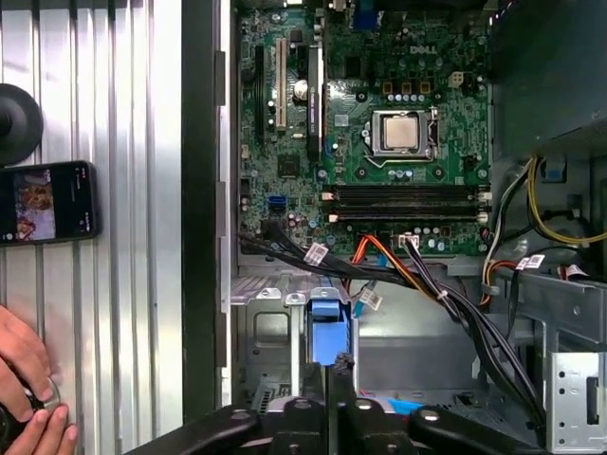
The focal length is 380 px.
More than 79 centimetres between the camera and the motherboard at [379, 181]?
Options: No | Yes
No
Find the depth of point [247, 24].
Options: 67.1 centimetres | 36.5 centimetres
36.5 centimetres
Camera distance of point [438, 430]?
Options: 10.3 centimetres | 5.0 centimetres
10.3 centimetres
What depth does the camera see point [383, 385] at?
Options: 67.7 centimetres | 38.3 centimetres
38.3 centimetres
